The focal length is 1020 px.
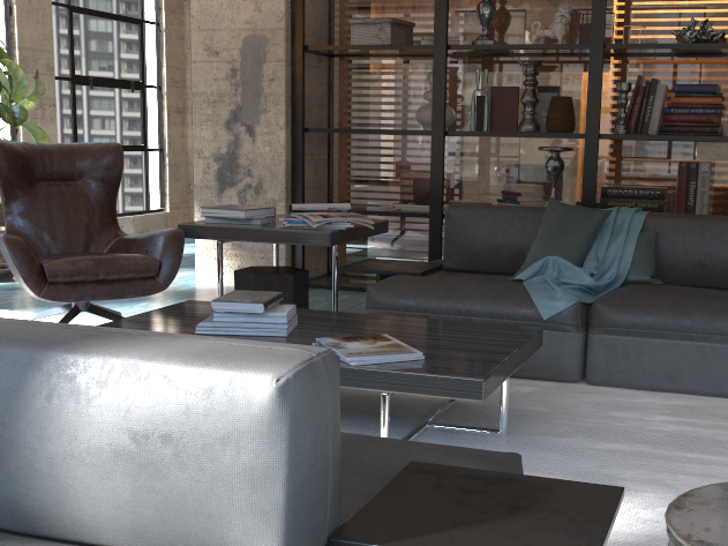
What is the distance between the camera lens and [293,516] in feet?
4.91

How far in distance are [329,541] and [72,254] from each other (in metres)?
3.60

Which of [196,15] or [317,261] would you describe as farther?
[317,261]

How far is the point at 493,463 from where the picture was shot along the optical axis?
2.04 m

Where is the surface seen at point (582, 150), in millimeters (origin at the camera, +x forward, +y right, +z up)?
(6652, 1419, 794)

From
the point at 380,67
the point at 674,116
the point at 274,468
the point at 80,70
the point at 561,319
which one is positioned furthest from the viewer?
the point at 80,70

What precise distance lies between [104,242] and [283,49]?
193 cm

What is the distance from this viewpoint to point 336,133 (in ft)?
23.8

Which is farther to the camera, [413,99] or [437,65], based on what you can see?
[413,99]

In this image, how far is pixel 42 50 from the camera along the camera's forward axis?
29.2 ft

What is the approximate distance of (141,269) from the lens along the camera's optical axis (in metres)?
4.77

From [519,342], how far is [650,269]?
4.03 feet

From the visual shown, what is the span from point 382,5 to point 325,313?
3585 millimetres

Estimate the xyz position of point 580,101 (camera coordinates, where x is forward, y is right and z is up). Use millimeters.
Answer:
(6618, 1401, 1107)

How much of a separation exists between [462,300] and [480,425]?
91 centimetres

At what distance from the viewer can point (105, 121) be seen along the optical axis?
389 inches

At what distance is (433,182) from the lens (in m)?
6.40

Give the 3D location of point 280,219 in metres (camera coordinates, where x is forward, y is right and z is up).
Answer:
(4.85, -0.39, 0.25)

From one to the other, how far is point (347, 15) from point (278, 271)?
9.04 feet

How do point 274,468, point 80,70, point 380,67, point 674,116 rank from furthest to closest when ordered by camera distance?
point 80,70 > point 380,67 > point 674,116 > point 274,468

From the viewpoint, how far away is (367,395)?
157 inches

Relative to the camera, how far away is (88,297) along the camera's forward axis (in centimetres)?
466
